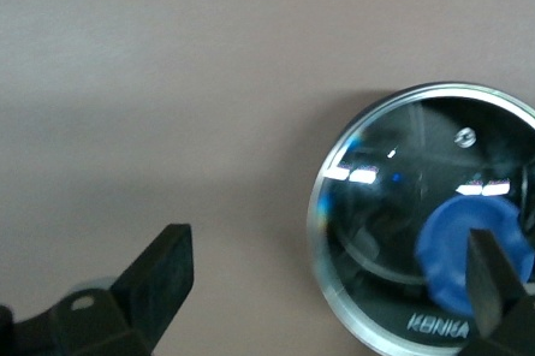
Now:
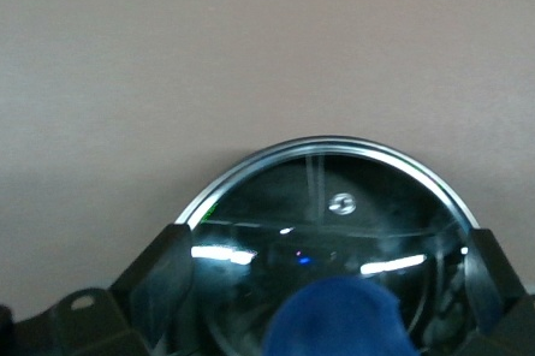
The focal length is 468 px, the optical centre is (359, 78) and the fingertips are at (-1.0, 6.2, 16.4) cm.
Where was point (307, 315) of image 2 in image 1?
[448, 226]
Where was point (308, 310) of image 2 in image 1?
[448, 223]
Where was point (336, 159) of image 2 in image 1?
[446, 100]
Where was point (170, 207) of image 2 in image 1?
[309, 138]
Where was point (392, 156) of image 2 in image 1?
[501, 99]
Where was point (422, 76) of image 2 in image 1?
[516, 26]
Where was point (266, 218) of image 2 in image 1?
[396, 148]
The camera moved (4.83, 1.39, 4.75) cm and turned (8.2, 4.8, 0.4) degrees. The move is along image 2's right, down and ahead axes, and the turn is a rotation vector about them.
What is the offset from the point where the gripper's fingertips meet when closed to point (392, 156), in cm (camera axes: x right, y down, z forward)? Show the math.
Same point in image 1: (501, 99)
Lens distortion: small
Corrected for the turn = (501, 99) rotated by (-8.2, -4.8, -0.4) degrees = (461, 165)
Disparity in x = 461 - 392 = 69 px
Pixels from centre = 461 - 359 = 102 px
Depth = (focal length × move right - pixels from centre × move ahead) / disparity = (468 × 4.83 - 102 × 4.75) / 69 = (2260.44 - 484.5) / 69 = 1775.94 / 69 = 25.7 cm
Right of the camera = (x - centre x) × depth / focal length = (392 - 359) × 25.7 / 468 = 1.8 cm
Down from the camera = (y - centre y) × depth / focal length = (156 - 78) × 25.7 / 468 = 4.3 cm
From the fingertips = (right, down, depth) - fingertips = (1.8, 4.3, 25.7) - (-1.0, 6.2, 16.4) = (2.8, -1.9, 9.3) cm
Between the fingers? no
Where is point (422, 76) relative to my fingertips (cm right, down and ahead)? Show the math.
Same point in image 1: (516, 26)
Lens distortion: small
Corrected for the turn = (516, 26) rotated by (-8.2, -4.8, -0.4) degrees = (473, 93)
Disparity in x = 473 - 422 = 51 px
Pixels from centre = 473 - 359 = 114 px
Depth = (focal length × move right - pixels from centre × move ahead) / disparity = (468 × 4.83 - 114 × 4.75) / 51 = (2260.44 - 541.5) / 51 = 1718.94 / 51 = 33.7 cm
Right of the camera = (x - centre x) × depth / focal length = (422 - 359) × 33.7 / 468 = 4.5 cm
Down from the camera = (y - centre y) × depth / focal length = (76 - 78) × 33.7 / 468 = -0.1 cm
From the fingertips = (right, down, depth) - fingertips = (4.5, -0.1, 33.7) - (-1.0, 6.2, 16.4) = (5.5, -6.3, 17.3) cm
Between the fingers? no
